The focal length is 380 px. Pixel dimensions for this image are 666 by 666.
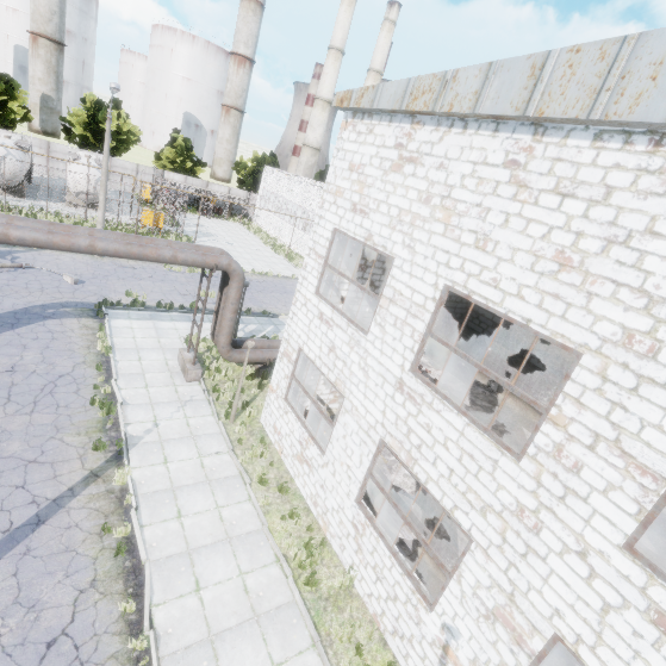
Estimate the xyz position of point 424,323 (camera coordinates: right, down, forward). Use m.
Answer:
(1.98, -0.22, 8.21)

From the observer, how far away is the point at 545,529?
6.15 metres

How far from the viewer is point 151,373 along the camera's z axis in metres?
15.4

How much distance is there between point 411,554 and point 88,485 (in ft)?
29.4

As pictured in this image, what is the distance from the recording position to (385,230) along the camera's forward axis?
928 cm

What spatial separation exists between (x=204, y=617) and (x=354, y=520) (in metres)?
3.91

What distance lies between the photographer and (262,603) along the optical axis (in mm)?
8926

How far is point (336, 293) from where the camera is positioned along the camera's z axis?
1338 centimetres

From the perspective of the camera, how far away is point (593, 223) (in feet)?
18.4

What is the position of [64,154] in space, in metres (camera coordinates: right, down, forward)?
(-30.48, -20.37, 42.77)

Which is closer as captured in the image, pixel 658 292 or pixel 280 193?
pixel 658 292

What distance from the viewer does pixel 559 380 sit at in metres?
14.6

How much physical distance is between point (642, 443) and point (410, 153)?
277 inches

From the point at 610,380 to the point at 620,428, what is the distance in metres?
0.66

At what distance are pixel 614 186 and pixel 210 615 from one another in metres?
11.0

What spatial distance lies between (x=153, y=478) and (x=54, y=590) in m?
3.32

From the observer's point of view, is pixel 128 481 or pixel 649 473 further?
pixel 128 481

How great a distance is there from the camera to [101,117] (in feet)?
146

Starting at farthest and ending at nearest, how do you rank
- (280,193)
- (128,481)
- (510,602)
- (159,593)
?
(280,193)
(128,481)
(159,593)
(510,602)

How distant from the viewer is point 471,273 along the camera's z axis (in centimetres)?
730

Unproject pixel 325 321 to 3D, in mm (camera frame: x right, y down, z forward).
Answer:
(-213, -370, 11283)

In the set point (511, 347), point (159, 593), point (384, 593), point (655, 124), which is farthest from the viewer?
point (511, 347)

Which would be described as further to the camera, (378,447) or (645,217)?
(378,447)
